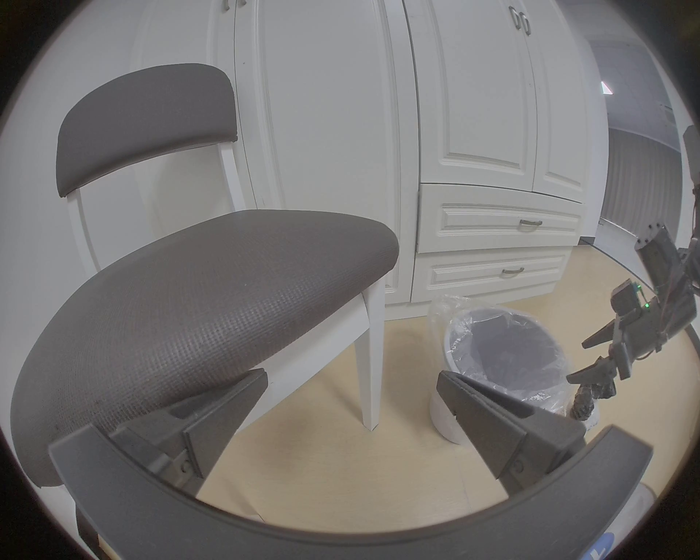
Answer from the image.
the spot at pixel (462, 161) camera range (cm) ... 37.7
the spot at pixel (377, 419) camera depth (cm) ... 33.5
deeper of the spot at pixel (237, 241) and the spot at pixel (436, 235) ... spot at pixel (436, 235)
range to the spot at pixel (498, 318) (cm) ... 28.3
